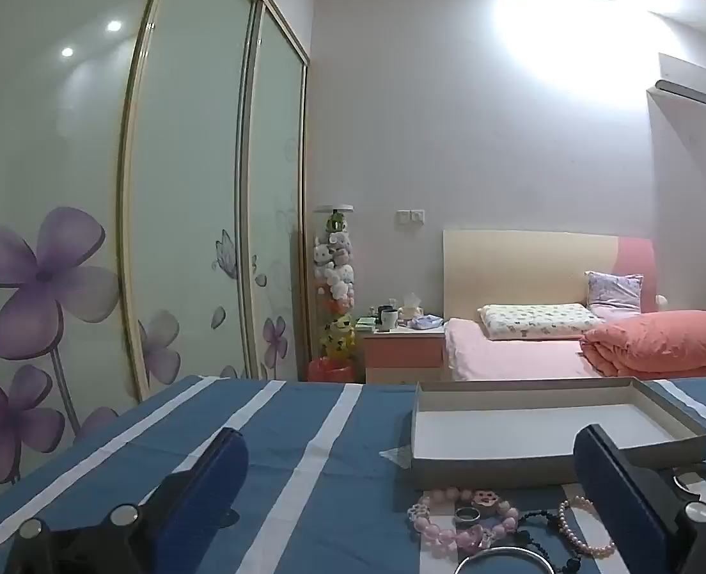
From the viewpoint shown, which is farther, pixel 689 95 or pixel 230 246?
pixel 689 95

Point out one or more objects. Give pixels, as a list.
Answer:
- dark bead string (549, 535)
- pink bead bracelet (461, 523)
- small pearl bracelet (591, 529)

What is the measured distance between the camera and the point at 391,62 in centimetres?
235.1

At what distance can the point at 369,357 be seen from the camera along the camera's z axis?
2195mm

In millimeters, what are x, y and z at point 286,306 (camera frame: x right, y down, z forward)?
(-384, 109, 2233)

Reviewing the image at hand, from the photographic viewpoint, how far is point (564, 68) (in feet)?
7.011

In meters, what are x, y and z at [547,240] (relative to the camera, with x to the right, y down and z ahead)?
(1.196, -0.308, 2.225)

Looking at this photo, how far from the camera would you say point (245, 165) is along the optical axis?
165.5 cm

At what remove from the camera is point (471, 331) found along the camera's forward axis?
6.814 ft

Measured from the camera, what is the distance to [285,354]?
217.1cm

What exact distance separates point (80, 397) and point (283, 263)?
1.539 meters

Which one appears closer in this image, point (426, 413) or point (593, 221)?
point (426, 413)

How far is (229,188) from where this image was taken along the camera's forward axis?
1593 mm

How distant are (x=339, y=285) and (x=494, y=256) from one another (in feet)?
3.127

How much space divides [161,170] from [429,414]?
108.0cm

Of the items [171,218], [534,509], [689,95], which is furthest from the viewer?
[689,95]

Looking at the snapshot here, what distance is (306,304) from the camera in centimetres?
249.1

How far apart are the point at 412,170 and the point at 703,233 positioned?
7.324 ft
